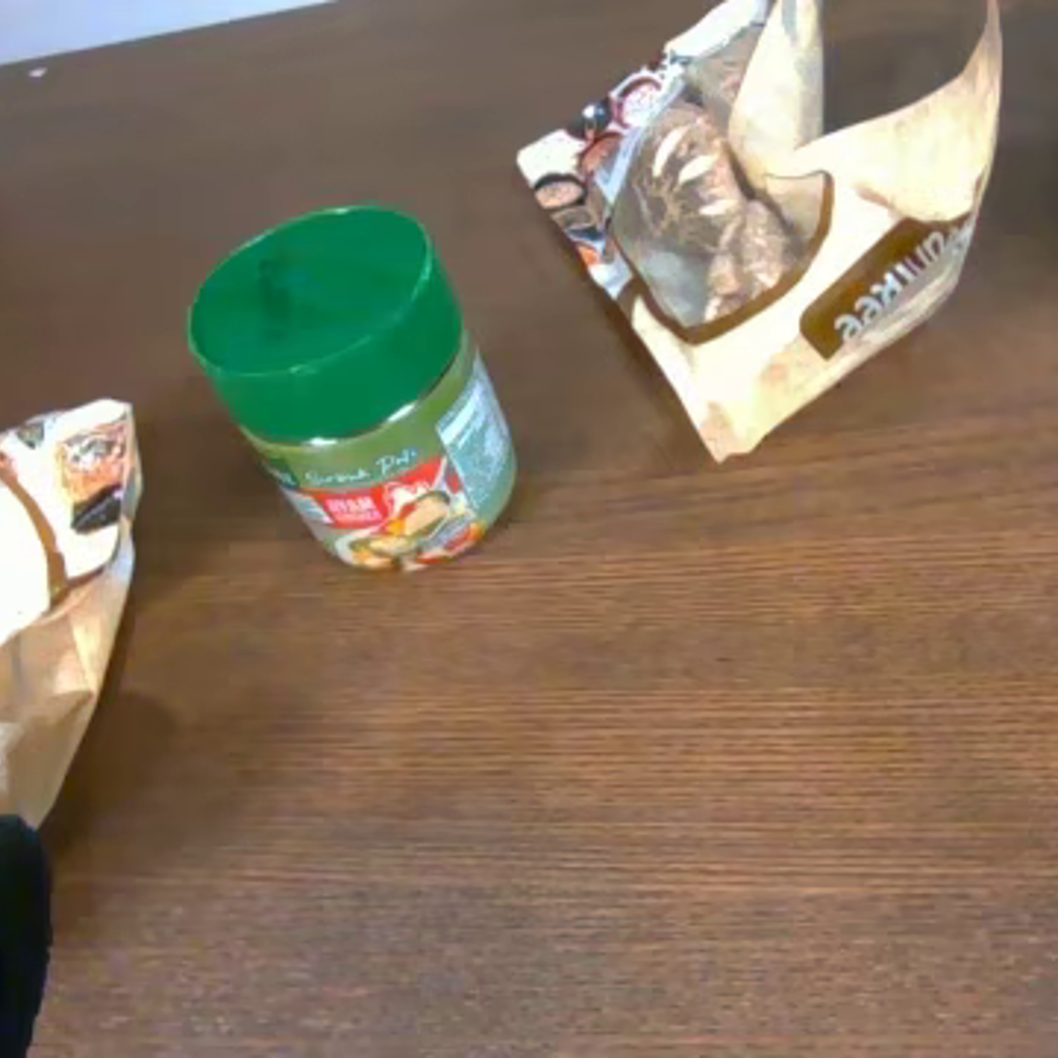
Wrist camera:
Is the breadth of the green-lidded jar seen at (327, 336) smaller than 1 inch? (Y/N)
N
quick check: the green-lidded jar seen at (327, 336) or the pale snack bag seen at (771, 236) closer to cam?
green-lidded jar
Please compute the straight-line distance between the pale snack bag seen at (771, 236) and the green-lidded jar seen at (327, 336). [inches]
5.6
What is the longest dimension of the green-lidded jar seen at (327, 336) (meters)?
0.099
